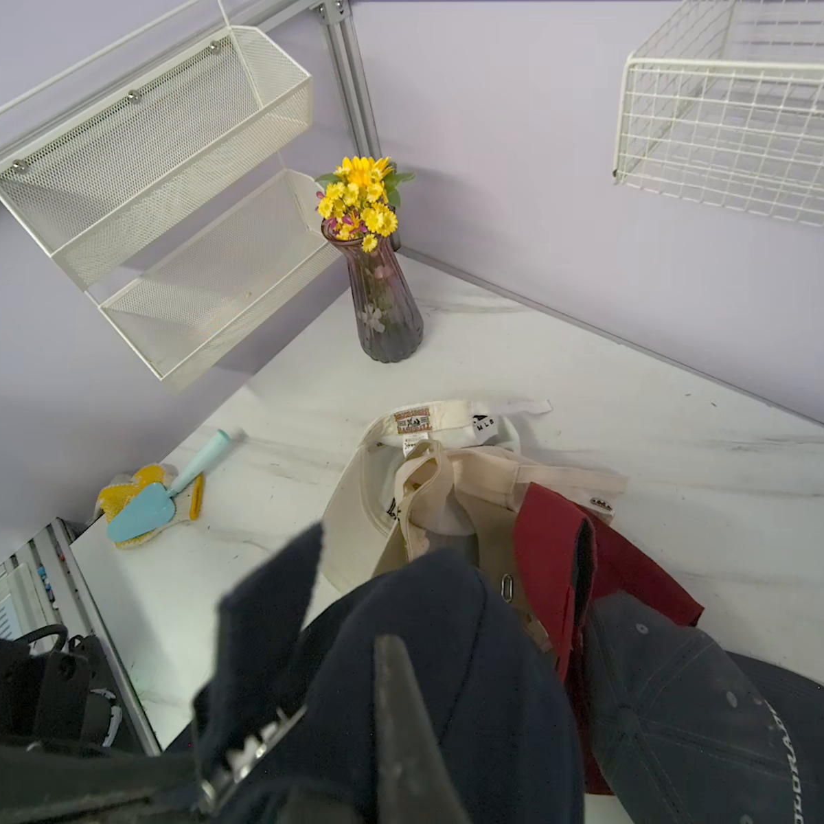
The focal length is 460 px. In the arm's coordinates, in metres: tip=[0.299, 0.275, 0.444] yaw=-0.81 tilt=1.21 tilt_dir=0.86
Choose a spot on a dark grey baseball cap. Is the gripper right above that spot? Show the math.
Dark grey baseball cap: pixel (720, 739)
Going straight down, the gripper lands at: (487, 804)
Error right in the image: about 0.161 m
Error up in the image: about 0.024 m
Image right, in the arm's axes = (cos(yaw), sin(yaw)) = (cos(-0.81), sin(-0.81)) = (0.689, -0.724)
Image up, in the arm's axes = (-sin(yaw), cos(yaw)) = (0.724, 0.689)
Move = error right * image right + error up * image up = 0.161 * (0.689, -0.724) + 0.024 * (0.724, 0.689) = (0.128, -0.100) m
Goal = tip + move = (0.299, 0.275) + (0.128, -0.100) = (0.427, 0.175) m
Distance to move = sqrt(0.128^2 + (-0.100)^2) = 0.162 m
Lined up (within 0.02 m)? 0.162 >= 0.02, so no
